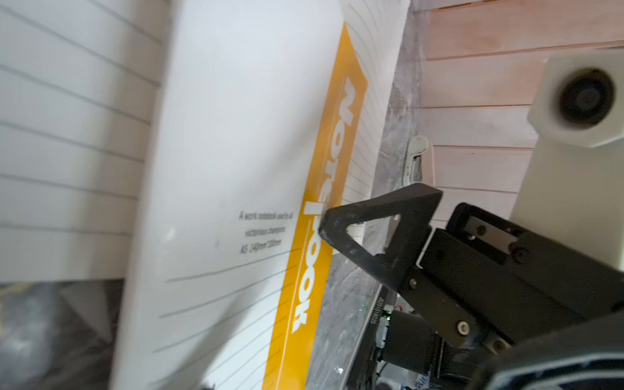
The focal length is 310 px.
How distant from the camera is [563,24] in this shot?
449mm

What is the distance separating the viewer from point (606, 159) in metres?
0.128

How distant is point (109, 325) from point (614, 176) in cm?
18.0

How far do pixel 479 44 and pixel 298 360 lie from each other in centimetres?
50.4

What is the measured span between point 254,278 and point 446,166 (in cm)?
53.8

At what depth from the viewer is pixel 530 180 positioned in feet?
0.515

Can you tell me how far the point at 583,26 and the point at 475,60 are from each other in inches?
4.80

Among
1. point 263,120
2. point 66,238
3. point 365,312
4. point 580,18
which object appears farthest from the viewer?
point 580,18

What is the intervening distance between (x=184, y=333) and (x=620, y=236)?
0.540ft

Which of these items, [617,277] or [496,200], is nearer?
[617,277]

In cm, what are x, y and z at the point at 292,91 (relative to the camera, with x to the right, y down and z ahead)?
(-0.6, -3.0, 9.9)

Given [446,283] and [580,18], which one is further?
[580,18]

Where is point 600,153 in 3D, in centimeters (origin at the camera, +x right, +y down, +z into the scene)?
(11.4, -1.5, 13.0)

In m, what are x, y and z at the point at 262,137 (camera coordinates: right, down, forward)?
(-0.014, -0.015, 0.090)

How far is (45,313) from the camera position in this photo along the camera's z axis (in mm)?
58

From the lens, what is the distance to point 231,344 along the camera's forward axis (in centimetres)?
10.9

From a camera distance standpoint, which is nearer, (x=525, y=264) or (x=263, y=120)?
(x=263, y=120)

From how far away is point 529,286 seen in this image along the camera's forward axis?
0.147 m

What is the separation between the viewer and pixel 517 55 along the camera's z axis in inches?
18.84

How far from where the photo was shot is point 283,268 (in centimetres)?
13.8

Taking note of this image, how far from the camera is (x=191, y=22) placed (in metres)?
0.063

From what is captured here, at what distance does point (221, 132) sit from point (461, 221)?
6.46 inches

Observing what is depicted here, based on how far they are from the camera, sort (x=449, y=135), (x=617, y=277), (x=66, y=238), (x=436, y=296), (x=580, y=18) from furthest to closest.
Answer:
(x=449, y=135) → (x=580, y=18) → (x=436, y=296) → (x=617, y=277) → (x=66, y=238)
